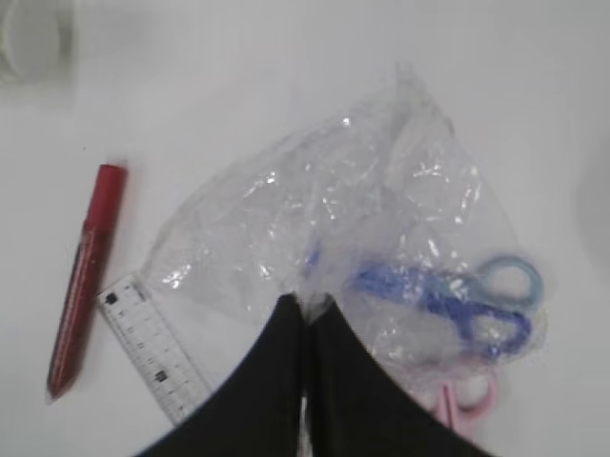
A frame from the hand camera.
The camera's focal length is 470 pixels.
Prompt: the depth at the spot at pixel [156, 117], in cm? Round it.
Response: 24 cm

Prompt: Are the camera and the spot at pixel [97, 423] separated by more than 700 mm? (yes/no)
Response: No

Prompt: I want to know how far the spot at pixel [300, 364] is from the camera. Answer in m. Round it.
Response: 0.09 m

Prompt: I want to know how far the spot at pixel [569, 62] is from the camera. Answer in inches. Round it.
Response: 9 in

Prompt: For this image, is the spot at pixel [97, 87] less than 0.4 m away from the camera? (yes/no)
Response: Yes

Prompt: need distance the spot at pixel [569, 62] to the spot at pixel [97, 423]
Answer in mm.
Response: 309 mm

